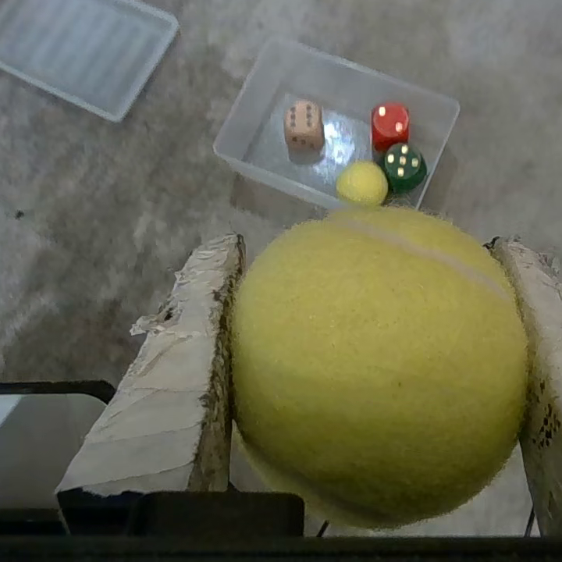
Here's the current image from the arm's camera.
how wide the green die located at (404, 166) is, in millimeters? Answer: 51 mm
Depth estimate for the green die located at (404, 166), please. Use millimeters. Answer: 618 mm
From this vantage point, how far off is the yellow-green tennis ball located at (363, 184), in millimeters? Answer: 612 mm
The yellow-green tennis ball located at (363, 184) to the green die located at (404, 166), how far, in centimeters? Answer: 5.7 cm
